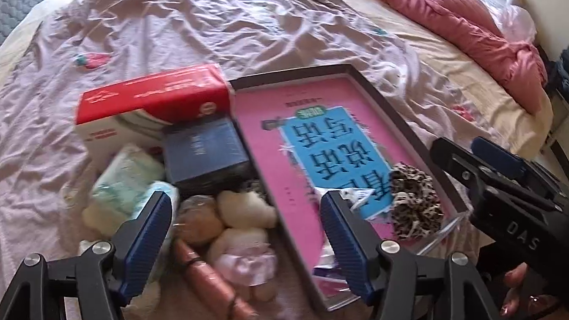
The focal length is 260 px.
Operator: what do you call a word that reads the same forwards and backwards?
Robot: a palindrome
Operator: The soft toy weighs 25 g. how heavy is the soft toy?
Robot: The soft toy weighs 25 g.
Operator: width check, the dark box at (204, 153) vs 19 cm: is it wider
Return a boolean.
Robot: false
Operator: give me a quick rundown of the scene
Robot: A robot gripper setup is over a bed with a patterned sheet. Several items are laid out on it, including a red and white box, a dark box, a soft toy, some packets and a dark-rimmed tray with a pink base. A leopard-print scrunchie is in the tray, and pink fabric is bunched up at the far side of the bed.
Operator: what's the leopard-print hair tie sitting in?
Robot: the dark-rimmed tray
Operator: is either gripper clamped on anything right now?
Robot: No, the jaws look open and nothing is clearly held between them.
